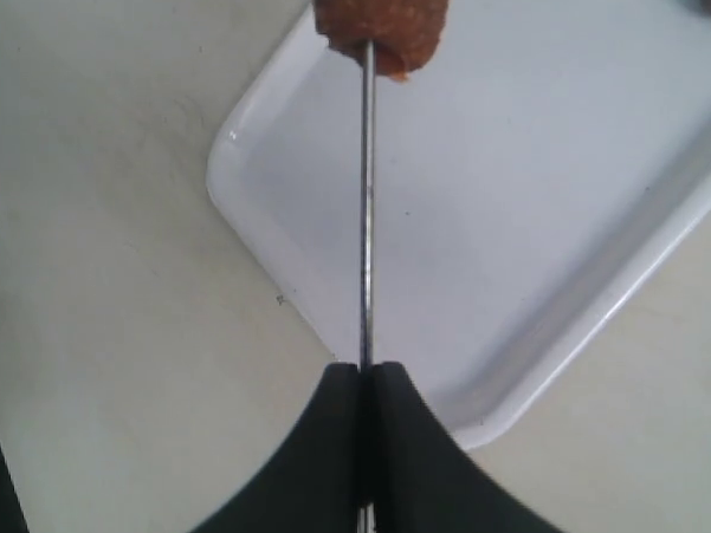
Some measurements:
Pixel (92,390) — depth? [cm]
30.4 cm.
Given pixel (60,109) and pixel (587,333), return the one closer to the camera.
Pixel (587,333).
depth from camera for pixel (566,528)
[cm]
16.9 cm.
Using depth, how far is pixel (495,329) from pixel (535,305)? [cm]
1.5 cm.
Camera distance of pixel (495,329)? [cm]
19.3 cm.
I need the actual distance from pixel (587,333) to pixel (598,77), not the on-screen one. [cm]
8.7 cm.
